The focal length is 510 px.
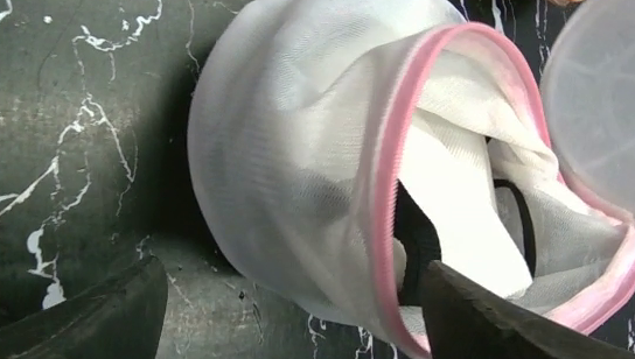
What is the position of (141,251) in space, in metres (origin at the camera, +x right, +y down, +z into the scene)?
(-0.080, 0.033, 0.226)

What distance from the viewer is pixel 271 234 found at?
0.178 m

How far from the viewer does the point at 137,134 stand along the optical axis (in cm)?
22.8

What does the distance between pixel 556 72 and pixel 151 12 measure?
198 millimetres

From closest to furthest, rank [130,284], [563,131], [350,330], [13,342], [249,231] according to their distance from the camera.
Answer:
[13,342], [130,284], [249,231], [563,131], [350,330]

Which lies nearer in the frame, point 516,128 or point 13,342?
point 13,342

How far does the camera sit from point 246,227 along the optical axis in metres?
0.188

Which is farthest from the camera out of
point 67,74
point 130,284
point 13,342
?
point 67,74

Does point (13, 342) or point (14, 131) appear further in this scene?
point (14, 131)

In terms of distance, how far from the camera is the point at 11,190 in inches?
7.78

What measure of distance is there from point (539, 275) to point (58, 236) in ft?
0.705

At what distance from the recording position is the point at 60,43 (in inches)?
8.31

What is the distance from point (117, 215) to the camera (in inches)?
8.68

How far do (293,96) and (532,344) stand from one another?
111mm

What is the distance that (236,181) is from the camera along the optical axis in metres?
0.184

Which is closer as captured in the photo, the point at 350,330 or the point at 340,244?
the point at 340,244

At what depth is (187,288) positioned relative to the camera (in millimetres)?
237

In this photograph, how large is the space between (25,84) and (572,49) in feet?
0.817

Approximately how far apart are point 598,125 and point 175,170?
203 millimetres

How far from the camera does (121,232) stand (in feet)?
0.727

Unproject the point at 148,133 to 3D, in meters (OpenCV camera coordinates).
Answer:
(-0.077, -0.021, 0.230)

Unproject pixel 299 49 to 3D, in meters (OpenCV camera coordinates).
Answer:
(-0.006, -0.044, 0.176)

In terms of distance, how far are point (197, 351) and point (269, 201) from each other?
10.8cm
